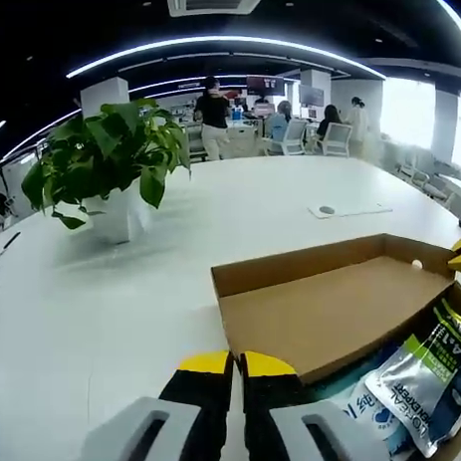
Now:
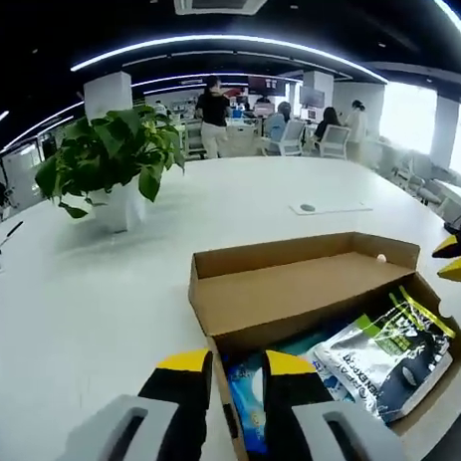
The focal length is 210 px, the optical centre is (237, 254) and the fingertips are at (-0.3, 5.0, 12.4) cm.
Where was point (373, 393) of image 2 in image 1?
[425, 421]
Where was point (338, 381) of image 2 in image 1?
[390, 414]
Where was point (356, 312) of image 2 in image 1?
[405, 333]
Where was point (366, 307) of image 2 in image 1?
[414, 326]
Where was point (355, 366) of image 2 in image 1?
[408, 395]
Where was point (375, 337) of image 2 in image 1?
[424, 358]
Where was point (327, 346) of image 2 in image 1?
[378, 377]
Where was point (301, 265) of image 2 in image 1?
[332, 275]
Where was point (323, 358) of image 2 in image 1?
[374, 391]
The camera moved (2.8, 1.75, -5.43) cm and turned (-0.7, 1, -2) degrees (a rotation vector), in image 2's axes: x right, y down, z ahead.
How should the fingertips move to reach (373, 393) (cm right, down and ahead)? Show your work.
In image 1: (425, 421)
Lens distortion: too large to triangulate
Depth by eye ≈ 13.7 cm
Right of the camera ≈ 13.1 cm
Down from the camera ≈ 13.3 cm
Offset = (right, down, depth) - fingertips = (13.1, 13.3, 13.7) - (-0.3, 5.0, 12.4) = (13.4, 8.3, 1.3) cm
Would closing now pinch that exact spot? no
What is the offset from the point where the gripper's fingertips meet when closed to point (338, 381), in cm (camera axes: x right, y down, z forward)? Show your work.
In image 1: (390, 414)
Lens distortion: too large to triangulate
Depth by eye ≈ 16.6 cm
Right of the camera ≈ 10.1 cm
Down from the camera ≈ 12.8 cm
Offset = (right, down, depth) - fingertips = (10.1, 12.8, 16.6) - (-0.3, 5.0, 12.4) = (10.4, 7.8, 4.2) cm
Would closing now pinch that exact spot? no
